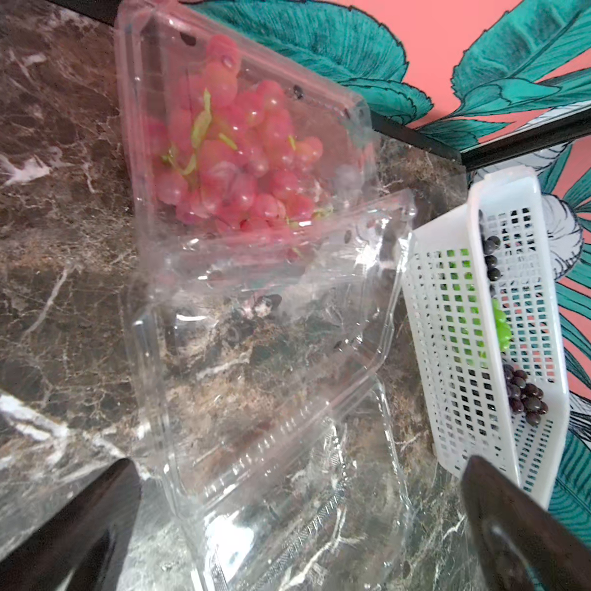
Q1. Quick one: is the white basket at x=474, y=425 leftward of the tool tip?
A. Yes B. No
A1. B.

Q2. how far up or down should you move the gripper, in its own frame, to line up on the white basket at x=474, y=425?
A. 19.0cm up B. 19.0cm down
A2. B.

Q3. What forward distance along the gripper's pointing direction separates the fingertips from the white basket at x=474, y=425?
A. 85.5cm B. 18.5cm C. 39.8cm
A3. B.

